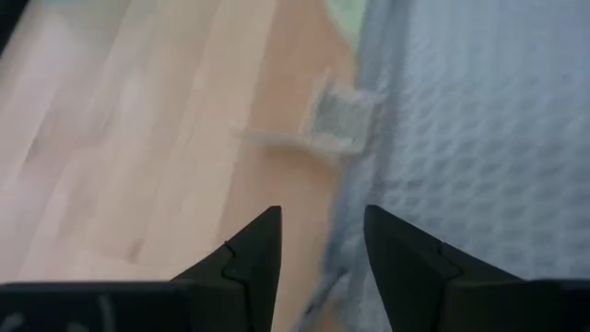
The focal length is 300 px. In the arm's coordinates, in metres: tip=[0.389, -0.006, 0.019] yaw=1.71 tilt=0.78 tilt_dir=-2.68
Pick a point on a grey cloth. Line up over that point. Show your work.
Grey cloth: pixel (472, 165)
Where the gripper would land: (336, 231)
Error right in the image ≈ 0.055 m
Error up in the image ≈ 0.020 m
Image right, in the arm's axes = (cos(yaw), sin(yaw)) = (cos(1.71), sin(1.71)) = (-0.139, 0.990)
Image up, in the arm's axes = (-sin(yaw), cos(yaw)) = (-0.990, -0.139)
Move = error right × image right + error up × image up = 0.055 × (-0.139, 0.990) + 0.020 × (-0.990, -0.139) = (-0.027, 0.052) m
Target = tip + move = (0.389, -0.006) + (-0.027, 0.052) = (0.362, 0.046) m
Distance to move = √((-0.027)² + 0.052²) = 0.059 m
Lined up before moving (within 0.02 m)? 0.059 ≥ 0.02, so no
